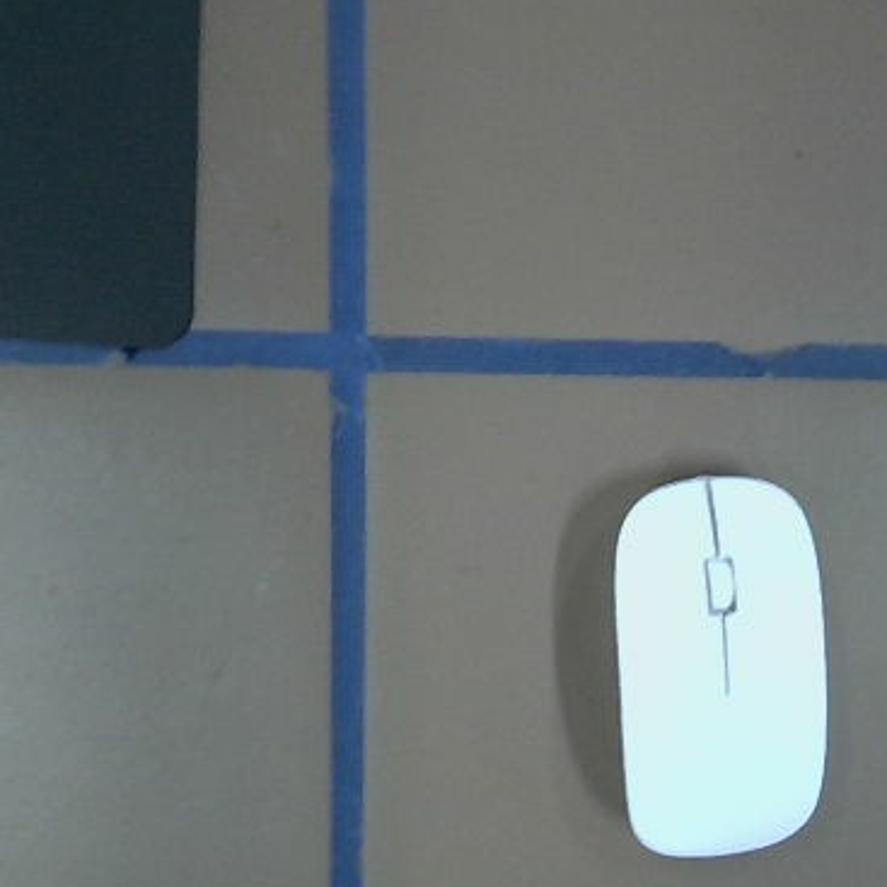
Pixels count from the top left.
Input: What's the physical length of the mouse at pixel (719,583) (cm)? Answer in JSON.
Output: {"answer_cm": 11.0}
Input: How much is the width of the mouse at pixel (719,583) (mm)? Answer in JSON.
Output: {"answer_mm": 57}
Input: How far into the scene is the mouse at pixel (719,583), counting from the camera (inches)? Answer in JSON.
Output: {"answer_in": 12.0}
